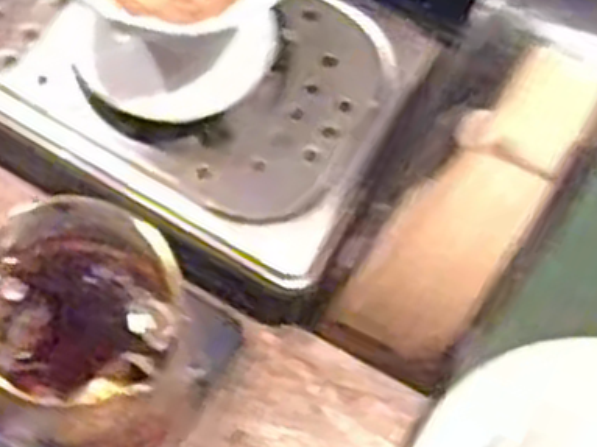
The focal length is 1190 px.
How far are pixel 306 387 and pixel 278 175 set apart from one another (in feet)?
0.339

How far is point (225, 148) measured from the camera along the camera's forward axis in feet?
1.928

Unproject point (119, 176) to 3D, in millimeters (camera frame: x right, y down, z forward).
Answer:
(-87, -22, 575)

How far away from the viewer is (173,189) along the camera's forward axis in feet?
1.892

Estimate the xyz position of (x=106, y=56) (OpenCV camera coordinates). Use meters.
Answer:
(-0.095, -0.083, 0.585)

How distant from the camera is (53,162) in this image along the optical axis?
0.580 m

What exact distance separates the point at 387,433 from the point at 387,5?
0.229 metres

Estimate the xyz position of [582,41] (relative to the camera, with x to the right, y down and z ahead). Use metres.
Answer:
(0.115, -0.076, 0.512)

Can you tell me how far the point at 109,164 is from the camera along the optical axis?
0.581 m

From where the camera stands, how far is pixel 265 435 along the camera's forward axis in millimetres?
579

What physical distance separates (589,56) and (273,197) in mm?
158

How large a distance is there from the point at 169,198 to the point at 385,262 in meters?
0.106

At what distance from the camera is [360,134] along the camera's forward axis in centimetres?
59.7

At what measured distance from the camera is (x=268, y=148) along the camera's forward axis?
0.590 m

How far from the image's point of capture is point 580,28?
0.512 m

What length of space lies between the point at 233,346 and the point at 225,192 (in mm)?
78

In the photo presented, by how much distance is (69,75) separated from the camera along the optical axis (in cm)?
58.3

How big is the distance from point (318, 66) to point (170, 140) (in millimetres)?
87
